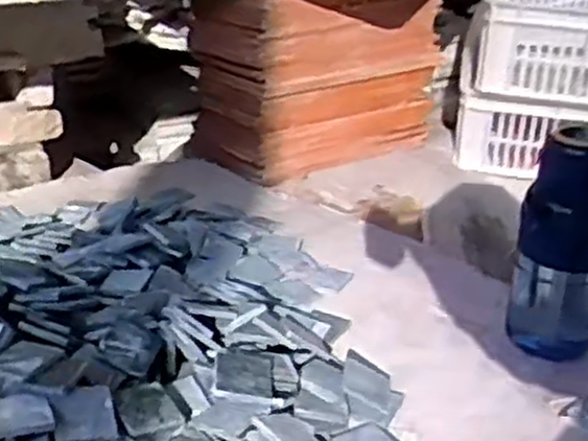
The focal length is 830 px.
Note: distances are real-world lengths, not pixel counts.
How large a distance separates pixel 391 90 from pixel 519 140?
0.24 metres

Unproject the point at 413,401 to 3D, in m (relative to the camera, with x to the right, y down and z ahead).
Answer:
(0.112, 0.170, 0.780)

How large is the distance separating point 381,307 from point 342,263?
0.411 ft

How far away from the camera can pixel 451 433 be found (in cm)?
74.4

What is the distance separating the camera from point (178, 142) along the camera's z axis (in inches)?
80.10

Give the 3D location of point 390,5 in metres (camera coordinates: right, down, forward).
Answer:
(0.153, -0.342, 1.326)

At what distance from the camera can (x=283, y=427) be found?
689 mm

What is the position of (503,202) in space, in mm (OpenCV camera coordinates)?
(326, -28, 1296)

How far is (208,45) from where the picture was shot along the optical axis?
1580 mm

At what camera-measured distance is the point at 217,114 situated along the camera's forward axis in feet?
5.13

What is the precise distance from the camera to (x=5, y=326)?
72.6cm

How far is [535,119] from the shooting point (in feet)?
4.24

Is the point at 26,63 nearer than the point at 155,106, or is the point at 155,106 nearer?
the point at 26,63

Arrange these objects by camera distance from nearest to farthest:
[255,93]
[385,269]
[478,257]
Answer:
1. [385,269]
2. [478,257]
3. [255,93]

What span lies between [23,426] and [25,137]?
0.86 metres

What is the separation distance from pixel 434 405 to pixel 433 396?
1.5cm

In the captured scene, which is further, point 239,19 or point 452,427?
point 239,19

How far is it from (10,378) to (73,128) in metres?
1.35

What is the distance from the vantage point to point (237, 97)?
4.883 feet

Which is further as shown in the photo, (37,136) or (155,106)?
(155,106)

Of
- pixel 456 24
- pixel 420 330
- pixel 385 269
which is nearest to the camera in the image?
pixel 420 330

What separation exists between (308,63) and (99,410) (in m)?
0.87

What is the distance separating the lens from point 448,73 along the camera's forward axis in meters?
1.98
